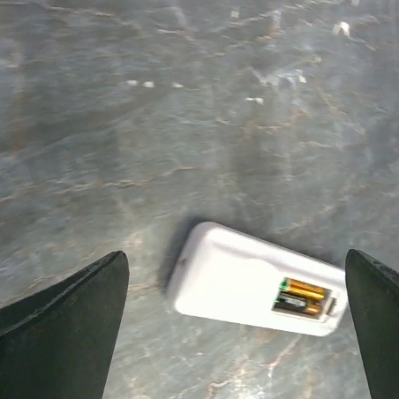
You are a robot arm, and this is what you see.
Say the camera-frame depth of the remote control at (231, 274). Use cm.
Estimated at 19.8 cm.
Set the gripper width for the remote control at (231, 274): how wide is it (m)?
I'd put it at 0.046 m.
